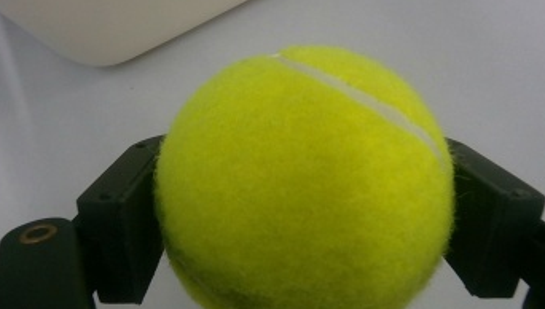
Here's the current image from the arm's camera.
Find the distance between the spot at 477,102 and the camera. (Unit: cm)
Approx. 17.9 cm.

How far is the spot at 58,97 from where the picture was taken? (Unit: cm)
Approx. 19.8 cm.

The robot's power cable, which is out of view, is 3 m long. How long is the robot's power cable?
The power cable is 3 m long.

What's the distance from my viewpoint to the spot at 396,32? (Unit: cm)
Approx. 19.1 cm.

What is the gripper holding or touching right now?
A yellow-green tennis ball

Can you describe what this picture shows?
A bright yellow-green tennis ball sits between two black gripper fingers above a pale surface, with part of a cream-colored object at the top left.

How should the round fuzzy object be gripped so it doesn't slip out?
Firmly, from opposite sides

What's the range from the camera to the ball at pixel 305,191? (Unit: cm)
Approx. 6.4 cm.

